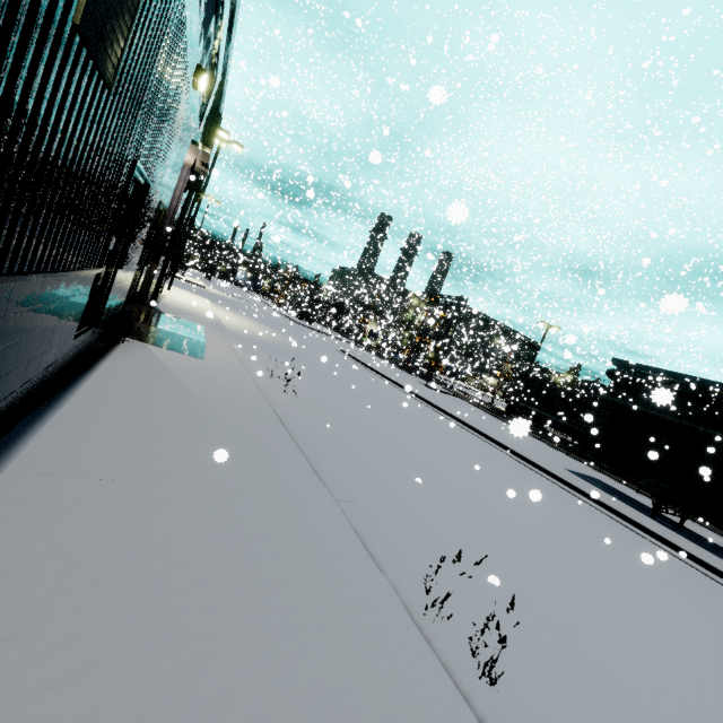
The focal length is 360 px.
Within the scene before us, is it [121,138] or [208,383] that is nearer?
[121,138]

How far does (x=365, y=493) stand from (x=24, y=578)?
4.61 metres

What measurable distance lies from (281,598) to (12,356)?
10.2 ft

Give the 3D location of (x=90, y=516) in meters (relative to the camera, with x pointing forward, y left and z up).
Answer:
(3.05, 2.28, -1.31)

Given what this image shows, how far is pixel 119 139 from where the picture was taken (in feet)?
12.6

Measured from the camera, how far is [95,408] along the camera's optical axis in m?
4.82

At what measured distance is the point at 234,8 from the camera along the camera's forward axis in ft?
26.0

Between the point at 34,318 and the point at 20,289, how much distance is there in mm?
590

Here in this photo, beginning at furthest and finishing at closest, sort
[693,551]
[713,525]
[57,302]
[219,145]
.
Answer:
[219,145], [713,525], [693,551], [57,302]

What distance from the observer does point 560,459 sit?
1891 cm

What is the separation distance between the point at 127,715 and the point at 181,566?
1065 millimetres

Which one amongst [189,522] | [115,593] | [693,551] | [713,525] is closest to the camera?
[115,593]

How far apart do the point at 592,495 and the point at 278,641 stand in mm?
4138

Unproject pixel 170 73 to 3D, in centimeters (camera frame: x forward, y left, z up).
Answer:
(494, 262, 393)

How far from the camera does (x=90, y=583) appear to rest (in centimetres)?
249

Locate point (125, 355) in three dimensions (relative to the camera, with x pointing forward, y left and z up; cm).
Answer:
(743, 484, 13)

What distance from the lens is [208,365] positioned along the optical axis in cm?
922

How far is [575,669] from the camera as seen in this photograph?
4023mm

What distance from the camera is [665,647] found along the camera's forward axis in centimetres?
526

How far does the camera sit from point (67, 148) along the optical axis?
9.04 feet

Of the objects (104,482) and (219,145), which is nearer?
(104,482)

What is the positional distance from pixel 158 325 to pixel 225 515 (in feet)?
27.4
